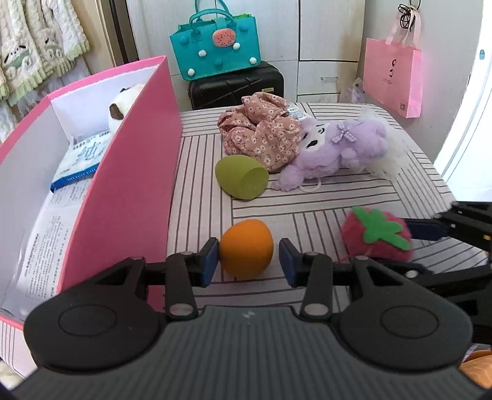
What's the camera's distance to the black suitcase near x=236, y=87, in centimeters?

Around 75.6cm.

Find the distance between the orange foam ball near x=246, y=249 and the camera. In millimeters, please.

Around 140mm.

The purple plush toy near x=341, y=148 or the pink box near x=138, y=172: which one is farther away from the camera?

The purple plush toy.

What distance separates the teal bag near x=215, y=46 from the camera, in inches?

Around 26.3in.

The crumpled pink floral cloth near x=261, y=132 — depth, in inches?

Around 8.9in.

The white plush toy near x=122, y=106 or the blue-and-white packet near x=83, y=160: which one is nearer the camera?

The white plush toy.

